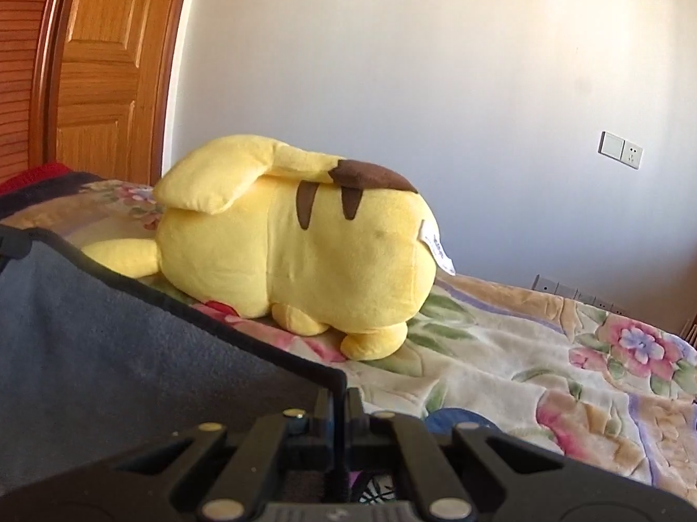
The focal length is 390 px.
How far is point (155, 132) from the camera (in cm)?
151.4
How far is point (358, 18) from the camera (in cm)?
112.7
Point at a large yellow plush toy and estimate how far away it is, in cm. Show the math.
Location: (295, 255)
Opposite edges: (248, 318), (310, 151)
Span in pixels = √((310 - 248)² + (318 - 151)²) = 178 px
Actual span ≈ 21.6 cm
Distance = focal length · actual span / span in pixels = 390 · 21.6 / 178 = 47.3 cm
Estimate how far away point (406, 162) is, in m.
1.303
